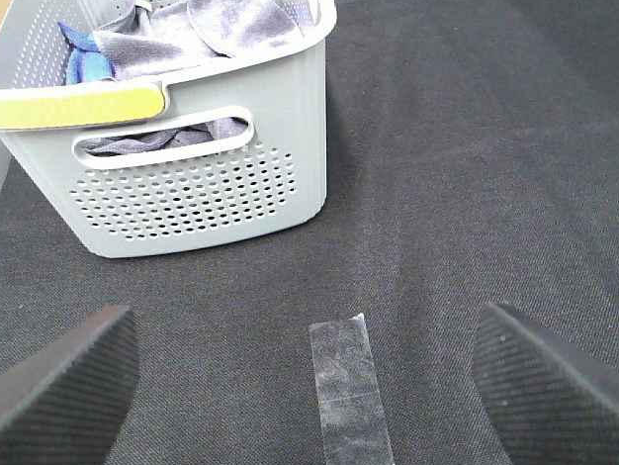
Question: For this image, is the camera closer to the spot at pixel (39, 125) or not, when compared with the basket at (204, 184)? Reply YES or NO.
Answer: YES

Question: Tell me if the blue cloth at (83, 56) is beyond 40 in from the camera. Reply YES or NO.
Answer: NO

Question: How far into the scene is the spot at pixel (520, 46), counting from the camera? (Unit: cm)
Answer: 61.0 cm

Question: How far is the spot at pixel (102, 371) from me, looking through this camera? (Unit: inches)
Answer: 4.0 in

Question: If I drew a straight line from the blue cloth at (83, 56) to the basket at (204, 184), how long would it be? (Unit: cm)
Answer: 24.5 cm

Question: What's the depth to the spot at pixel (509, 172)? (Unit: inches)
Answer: 19.0 in

